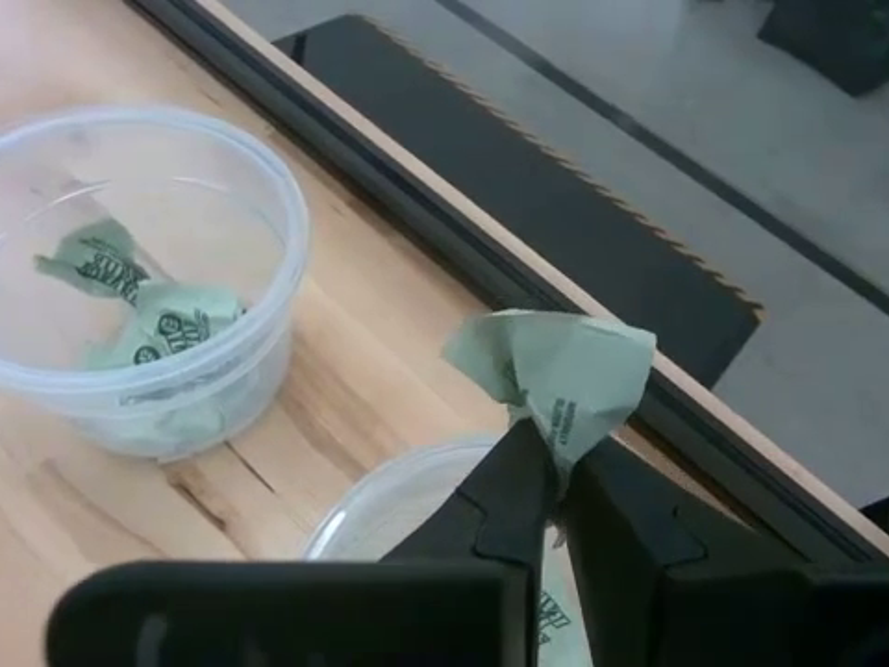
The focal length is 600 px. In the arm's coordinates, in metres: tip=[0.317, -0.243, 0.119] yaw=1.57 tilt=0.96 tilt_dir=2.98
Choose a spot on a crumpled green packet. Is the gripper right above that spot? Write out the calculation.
Crumpled green packet: pixel (552, 378)
Spot straight below the gripper: (552, 438)
Gap right in the picture ≈ -0.005 m
Gap up in the picture ≈ 0.001 m
Picture right, in the arm's axes = (cos(yaw), sin(yaw)) = (cos(1.57), sin(1.57)) = (0.001, 1.000)
Picture up, in the arm's axes = (-sin(yaw), cos(yaw)) = (-1.000, 0.001)
Move = gap right · picture right + gap up · picture up = -0.005 · (0.001, 1.000) + 0.001 · (-1.000, 0.001) = (-0.001, -0.005) m
Goal = tip + move = (0.317, -0.243) + (-0.001, -0.005) = (0.316, -0.248) m
Distance to move = √((-0.001)² + (-0.005)²) = 0.005 m
Lined up (within 0.02 m)? 0.005 < 0.02, so yes
